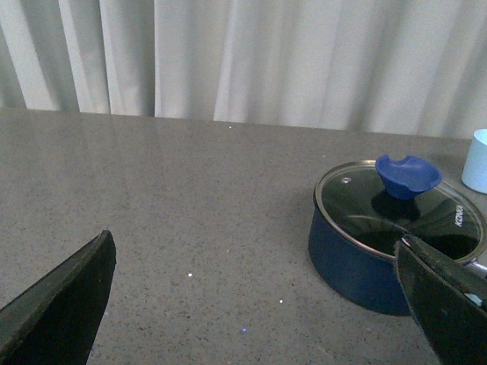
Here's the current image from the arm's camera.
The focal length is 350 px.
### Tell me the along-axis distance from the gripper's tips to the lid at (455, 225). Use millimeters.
roughly 200mm

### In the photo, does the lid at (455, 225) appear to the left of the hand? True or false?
false

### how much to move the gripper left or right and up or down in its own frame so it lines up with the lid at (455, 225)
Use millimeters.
231mm right / 154mm down

